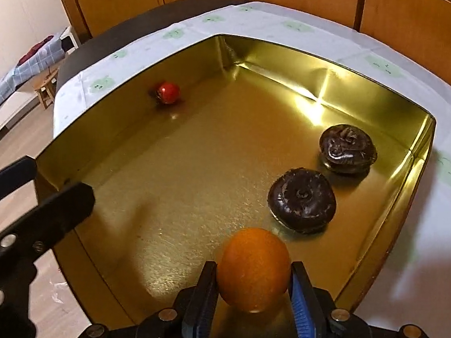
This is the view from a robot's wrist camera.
To put the orange located at column 253, row 270 where the gold tray located at column 181, row 175 is, should it go right or left in the photo? -> left
In this wrist-camera shot, is the orange located at column 253, row 270 to the right or the left of the red tomato located at column 168, row 92? -> right
From what you can see, is the orange located at column 253, row 270 too wide to fit between fingers opened to 3in? (yes/no) -> no
To be at the gold tray located at column 181, row 175, must the orange located at column 253, row 270 go farther from the camera or closer to it? -> farther
To reach the orange located at column 253, row 270, which vertical direction in the picture must the gold tray located at column 181, row 175 travel? -> down
